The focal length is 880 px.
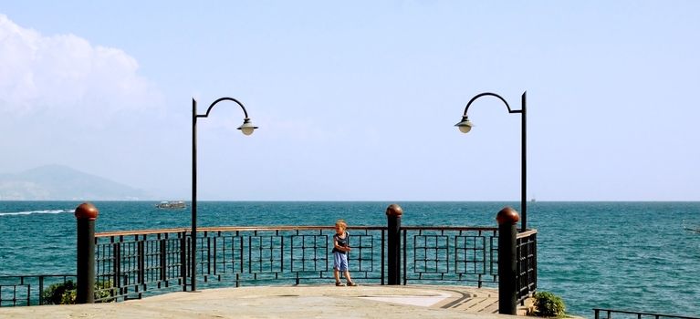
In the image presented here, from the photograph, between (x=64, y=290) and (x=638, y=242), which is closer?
(x=64, y=290)

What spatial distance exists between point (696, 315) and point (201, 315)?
24.1 meters

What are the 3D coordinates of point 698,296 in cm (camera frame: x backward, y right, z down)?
(-3775, 1488, 586)

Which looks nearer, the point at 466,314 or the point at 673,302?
the point at 466,314

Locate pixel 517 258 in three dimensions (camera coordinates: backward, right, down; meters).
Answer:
(-13.53, 2.56, 1.51)

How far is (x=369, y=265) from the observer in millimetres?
47656

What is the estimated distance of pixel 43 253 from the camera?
62719 millimetres

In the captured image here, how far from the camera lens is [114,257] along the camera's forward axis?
14.1m

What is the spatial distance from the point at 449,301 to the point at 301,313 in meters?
3.57

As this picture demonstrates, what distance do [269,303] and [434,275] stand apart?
27588mm

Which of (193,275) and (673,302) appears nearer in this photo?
(193,275)

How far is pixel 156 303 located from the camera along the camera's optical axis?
1333 centimetres

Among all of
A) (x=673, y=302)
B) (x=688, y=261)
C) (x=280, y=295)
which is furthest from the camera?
(x=688, y=261)

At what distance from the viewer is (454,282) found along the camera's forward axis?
1539 inches

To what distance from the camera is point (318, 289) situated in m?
16.3

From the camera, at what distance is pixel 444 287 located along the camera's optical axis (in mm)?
16734

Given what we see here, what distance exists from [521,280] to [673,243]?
66.9 meters

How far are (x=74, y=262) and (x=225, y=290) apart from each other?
1636 inches

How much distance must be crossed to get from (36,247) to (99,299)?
58.7 meters

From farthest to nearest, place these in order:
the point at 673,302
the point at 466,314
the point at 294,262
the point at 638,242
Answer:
1. the point at 638,242
2. the point at 294,262
3. the point at 673,302
4. the point at 466,314

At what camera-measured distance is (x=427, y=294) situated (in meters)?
15.4

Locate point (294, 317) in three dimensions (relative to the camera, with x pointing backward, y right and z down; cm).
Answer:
(-1140, -72, 204)

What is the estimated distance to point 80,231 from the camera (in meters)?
13.4
